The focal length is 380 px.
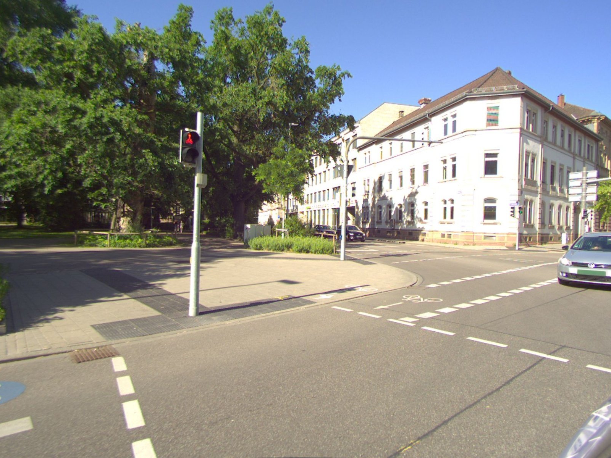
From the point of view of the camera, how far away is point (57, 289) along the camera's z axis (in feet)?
25.5

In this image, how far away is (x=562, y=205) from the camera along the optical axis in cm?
3745

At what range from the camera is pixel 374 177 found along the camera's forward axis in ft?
161

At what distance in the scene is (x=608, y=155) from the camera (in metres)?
48.2

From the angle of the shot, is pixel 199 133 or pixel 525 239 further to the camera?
pixel 525 239

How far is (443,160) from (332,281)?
28.8 meters

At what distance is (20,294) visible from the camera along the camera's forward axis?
7.27 metres

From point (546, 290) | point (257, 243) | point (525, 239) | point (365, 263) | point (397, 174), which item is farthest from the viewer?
point (397, 174)

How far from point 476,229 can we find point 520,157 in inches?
253

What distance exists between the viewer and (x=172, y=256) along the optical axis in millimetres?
14481

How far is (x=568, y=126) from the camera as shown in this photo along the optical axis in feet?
125

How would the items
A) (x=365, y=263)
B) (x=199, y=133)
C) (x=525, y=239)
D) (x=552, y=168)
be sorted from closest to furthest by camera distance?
(x=199, y=133) → (x=365, y=263) → (x=525, y=239) → (x=552, y=168)

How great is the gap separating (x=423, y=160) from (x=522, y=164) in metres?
9.93

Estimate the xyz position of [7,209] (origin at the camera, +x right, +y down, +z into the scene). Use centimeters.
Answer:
(-3923, -249, 4938)

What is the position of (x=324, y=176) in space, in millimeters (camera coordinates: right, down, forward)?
(3523, -9460, 71338)

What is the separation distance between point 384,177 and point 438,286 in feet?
126

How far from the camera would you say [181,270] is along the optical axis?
11.1 meters

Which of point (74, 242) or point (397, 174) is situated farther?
point (397, 174)

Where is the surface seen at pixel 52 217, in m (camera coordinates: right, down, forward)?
(-28.52, -1.27, 42.30)

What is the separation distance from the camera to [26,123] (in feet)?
54.3

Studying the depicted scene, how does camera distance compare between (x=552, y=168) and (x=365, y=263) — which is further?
(x=552, y=168)

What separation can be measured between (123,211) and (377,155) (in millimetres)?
33674

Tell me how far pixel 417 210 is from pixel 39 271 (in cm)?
3539
